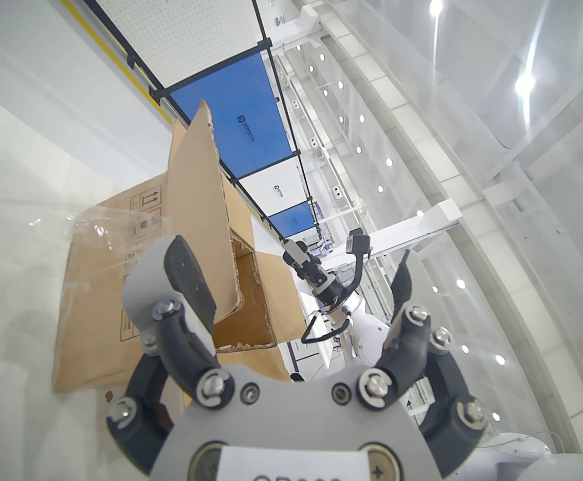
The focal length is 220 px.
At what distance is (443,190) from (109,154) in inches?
326.94

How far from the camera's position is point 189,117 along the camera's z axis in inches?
88.12

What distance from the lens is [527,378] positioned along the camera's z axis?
6.62 m

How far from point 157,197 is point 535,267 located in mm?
9998

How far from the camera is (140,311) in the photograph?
72 millimetres

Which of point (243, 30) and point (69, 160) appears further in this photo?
point (243, 30)

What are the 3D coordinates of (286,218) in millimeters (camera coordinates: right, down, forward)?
(-252, -495, 4938)

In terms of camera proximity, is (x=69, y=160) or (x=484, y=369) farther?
(x=484, y=369)

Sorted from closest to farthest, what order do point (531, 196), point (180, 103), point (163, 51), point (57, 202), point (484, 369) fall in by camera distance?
point (57, 202)
point (163, 51)
point (180, 103)
point (531, 196)
point (484, 369)

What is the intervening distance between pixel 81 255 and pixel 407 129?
9.15m

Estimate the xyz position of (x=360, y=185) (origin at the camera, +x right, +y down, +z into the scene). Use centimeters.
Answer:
(277.0, -243.1, 959.5)

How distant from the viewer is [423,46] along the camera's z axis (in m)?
6.78

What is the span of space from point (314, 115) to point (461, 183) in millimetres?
6836

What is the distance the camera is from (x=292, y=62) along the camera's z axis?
34.708ft

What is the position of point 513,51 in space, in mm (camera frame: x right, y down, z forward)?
(5594, -4913, 4823)

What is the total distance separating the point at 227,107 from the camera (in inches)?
89.71

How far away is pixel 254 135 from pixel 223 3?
51.36 inches

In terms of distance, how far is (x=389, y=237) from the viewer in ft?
24.26

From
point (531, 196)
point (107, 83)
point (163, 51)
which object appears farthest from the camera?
point (531, 196)

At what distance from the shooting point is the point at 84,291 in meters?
0.25

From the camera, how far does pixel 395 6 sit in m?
6.97

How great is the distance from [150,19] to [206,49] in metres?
0.43

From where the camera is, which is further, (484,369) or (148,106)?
(484,369)
